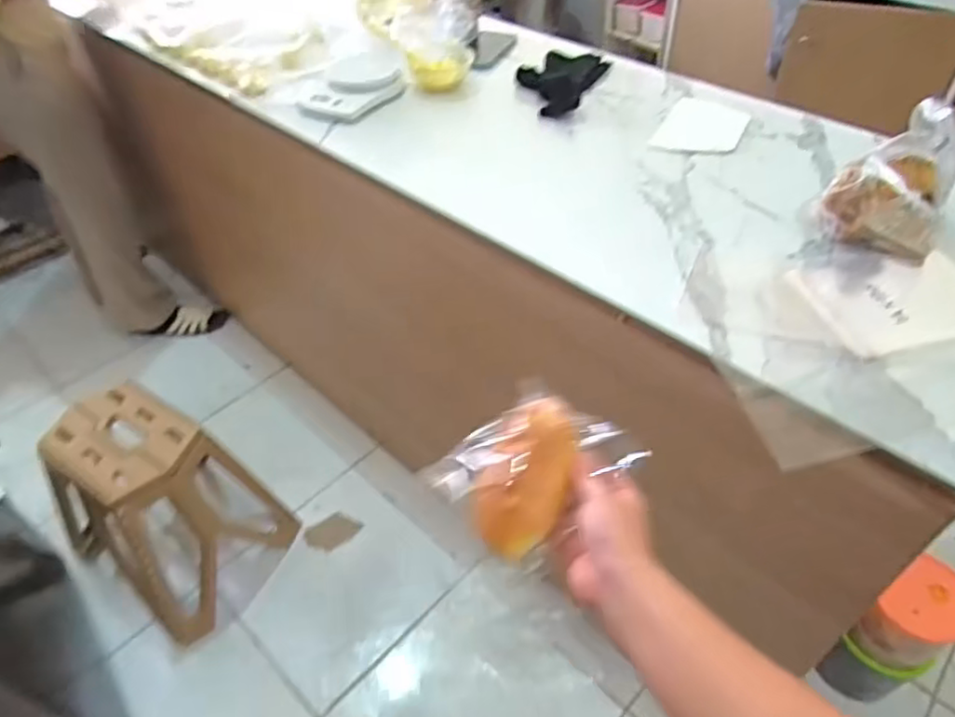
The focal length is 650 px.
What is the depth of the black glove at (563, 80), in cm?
113.0
